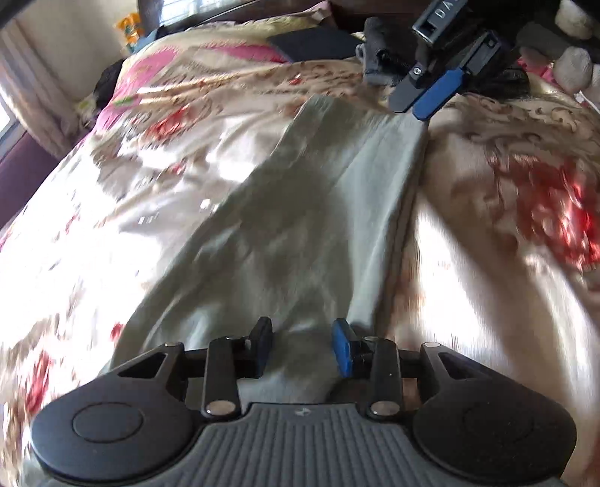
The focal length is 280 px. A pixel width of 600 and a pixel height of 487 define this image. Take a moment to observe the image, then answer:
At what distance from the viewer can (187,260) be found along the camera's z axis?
17.9 centimetres

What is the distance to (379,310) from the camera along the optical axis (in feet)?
0.48

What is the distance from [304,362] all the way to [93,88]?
7.458ft

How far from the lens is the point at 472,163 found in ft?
0.59

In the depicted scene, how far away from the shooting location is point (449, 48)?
110 millimetres

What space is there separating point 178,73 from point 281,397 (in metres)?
0.66

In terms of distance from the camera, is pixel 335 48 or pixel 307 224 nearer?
pixel 307 224

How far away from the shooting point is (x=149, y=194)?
12.67 inches

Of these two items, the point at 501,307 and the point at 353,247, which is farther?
the point at 353,247

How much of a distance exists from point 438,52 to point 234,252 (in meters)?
0.18

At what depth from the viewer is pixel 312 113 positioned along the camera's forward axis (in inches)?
9.41

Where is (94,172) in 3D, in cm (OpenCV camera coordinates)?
(-42.7, -17.8, 43.9)

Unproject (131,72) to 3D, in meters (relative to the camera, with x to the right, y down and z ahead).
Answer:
(-0.522, -0.570, 0.592)

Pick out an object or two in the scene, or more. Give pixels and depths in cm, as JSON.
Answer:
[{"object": "floral bedspread", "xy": [506, 209], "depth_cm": 16.7}, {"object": "pale green pants", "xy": [315, 209], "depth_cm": 19.8}]

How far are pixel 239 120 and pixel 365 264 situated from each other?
0.29 m

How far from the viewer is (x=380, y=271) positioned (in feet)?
0.50

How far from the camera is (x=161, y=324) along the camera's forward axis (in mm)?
159

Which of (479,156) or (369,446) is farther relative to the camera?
(479,156)
